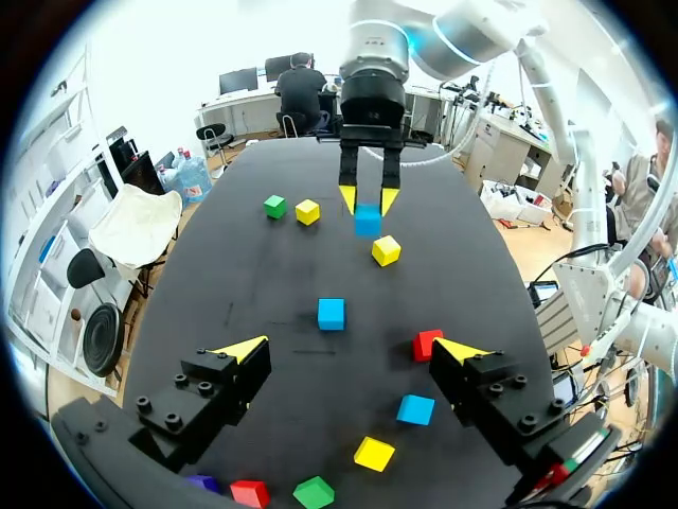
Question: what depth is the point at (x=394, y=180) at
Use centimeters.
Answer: 25.3 centimeters.

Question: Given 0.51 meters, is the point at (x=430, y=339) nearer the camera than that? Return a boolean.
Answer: True

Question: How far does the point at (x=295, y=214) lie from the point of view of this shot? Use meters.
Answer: 0.411 meters.

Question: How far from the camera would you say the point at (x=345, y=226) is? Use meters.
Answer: 0.393 meters.

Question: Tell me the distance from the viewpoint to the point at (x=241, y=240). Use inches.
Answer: 14.5 inches.

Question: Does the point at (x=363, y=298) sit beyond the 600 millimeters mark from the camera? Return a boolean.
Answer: False

